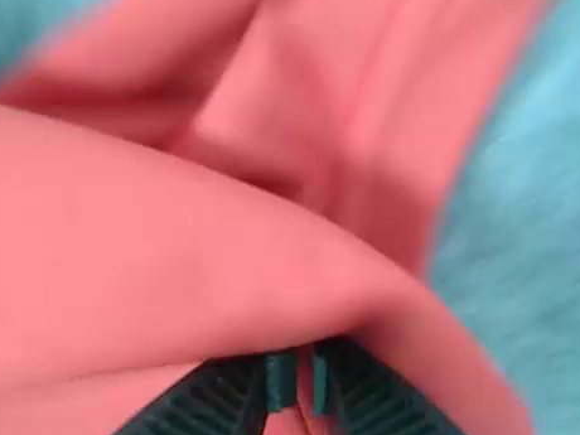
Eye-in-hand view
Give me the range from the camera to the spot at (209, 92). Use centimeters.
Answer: Around 13.1 cm
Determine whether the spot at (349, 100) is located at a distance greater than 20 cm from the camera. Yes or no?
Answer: No
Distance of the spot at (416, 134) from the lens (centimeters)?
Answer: Around 13.0 cm
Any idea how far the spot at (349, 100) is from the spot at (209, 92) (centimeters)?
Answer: Around 3.1 cm
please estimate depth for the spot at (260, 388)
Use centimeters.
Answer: Around 11.3 cm
